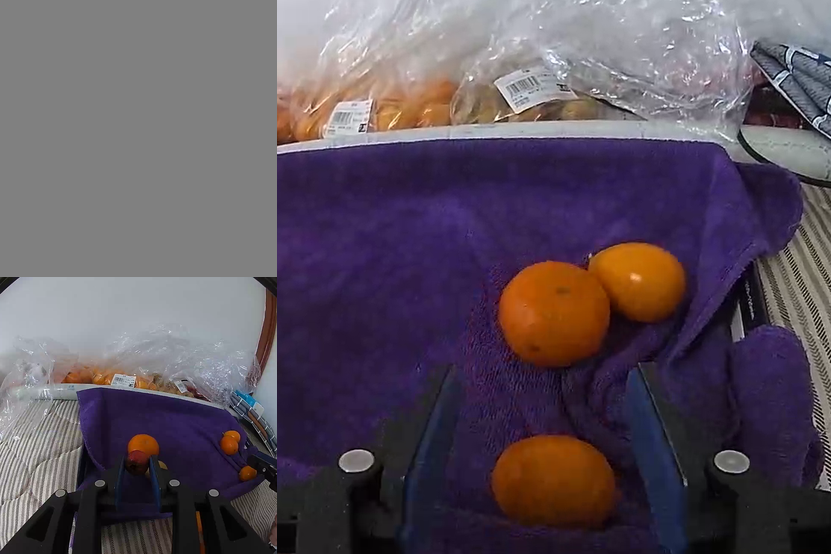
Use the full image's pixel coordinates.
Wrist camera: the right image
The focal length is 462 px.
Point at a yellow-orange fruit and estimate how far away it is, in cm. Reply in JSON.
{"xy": [638, 280], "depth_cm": 17.5}
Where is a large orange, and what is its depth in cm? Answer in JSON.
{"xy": [552, 311], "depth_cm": 16.4}
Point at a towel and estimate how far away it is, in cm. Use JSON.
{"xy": [401, 226], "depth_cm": 25.5}
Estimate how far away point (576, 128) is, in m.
0.273
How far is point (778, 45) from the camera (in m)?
0.253
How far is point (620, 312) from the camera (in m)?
0.183
